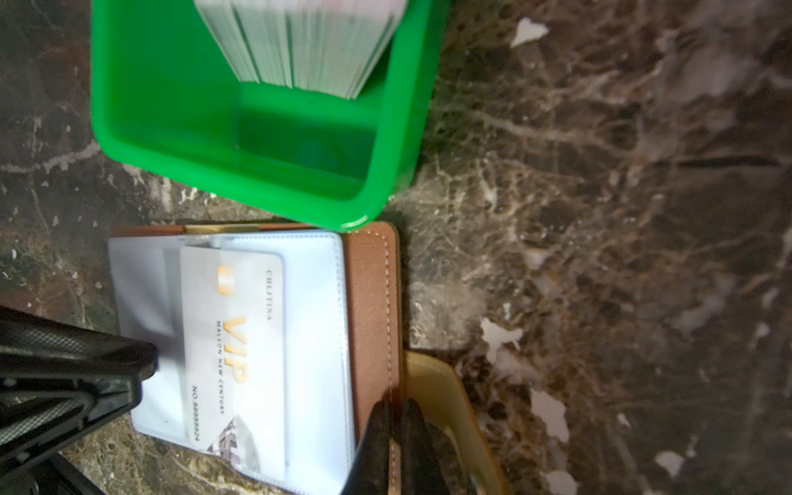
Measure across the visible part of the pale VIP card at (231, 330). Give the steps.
True size ≈ 8.7 cm
Edges: (231, 251), (233, 464)
Size in pixels = √((233 − 231)² + (464 − 251)²) = 213 px
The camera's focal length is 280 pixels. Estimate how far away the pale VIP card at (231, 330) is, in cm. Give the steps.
Distance = focal length × true size ÷ size in pixels = 280 × 8.7 ÷ 213 = 11.4 cm
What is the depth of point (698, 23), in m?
0.062
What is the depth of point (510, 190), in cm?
7.9
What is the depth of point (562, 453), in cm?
8.1
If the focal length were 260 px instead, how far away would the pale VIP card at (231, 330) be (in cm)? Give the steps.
Distance = focal length × true size ÷ size in pixels = 260 × 8.7 ÷ 213 = 10.6 cm
